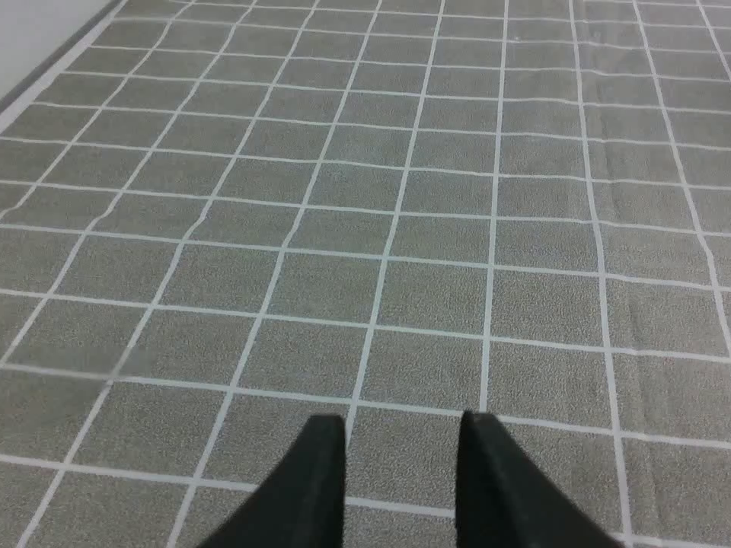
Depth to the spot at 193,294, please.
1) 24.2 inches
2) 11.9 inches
2
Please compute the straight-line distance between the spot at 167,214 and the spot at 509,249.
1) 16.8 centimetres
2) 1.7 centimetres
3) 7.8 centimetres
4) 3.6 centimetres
1
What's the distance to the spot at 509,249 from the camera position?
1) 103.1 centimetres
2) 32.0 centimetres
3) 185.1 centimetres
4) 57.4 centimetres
2
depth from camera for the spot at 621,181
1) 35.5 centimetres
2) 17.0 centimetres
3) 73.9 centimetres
1
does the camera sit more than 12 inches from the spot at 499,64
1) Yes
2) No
1
